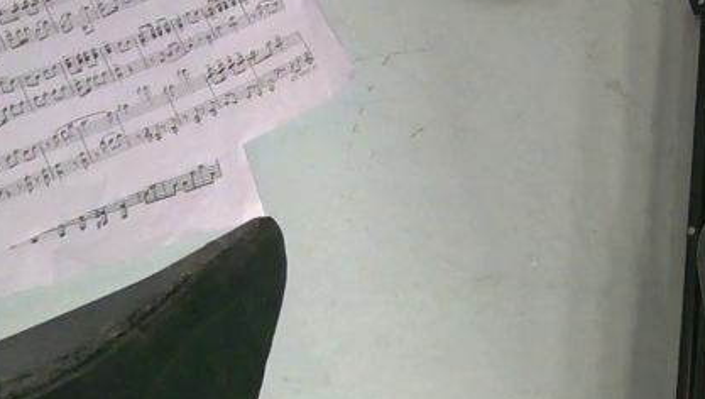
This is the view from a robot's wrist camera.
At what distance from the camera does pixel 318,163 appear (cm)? 40.2 cm
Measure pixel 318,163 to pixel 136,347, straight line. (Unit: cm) 30.8 cm
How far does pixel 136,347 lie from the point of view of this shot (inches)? 3.8 in
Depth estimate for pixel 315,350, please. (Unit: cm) 37.3 cm
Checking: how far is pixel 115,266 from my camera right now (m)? 0.386 m
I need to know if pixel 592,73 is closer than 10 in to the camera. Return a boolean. False
